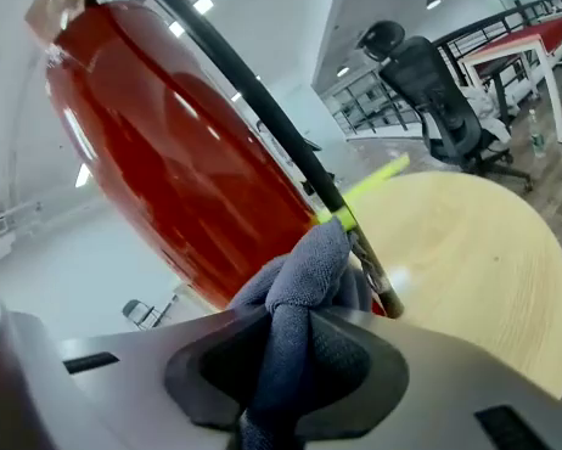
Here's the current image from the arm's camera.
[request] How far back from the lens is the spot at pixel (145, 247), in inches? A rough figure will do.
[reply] It's about 158 inches away.
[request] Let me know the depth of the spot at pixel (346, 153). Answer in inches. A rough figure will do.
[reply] Around 162 inches.
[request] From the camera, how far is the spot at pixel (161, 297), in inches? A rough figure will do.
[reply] 148 inches or so.
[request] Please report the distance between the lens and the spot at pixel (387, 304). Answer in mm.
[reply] It's about 160 millimetres away.
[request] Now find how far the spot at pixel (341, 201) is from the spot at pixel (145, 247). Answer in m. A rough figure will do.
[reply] About 5.21 metres, straight-line.
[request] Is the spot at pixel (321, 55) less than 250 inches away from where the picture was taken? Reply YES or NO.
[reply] YES.
